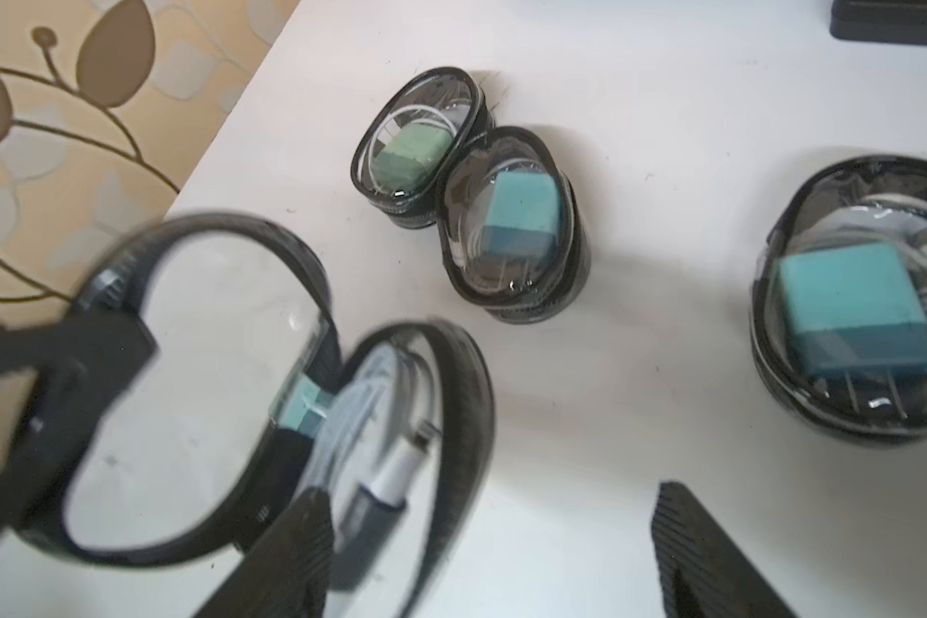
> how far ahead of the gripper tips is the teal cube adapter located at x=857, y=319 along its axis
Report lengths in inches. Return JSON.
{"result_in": 3.3}
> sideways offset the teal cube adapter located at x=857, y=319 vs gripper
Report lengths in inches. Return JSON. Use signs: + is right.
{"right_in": 5.3}
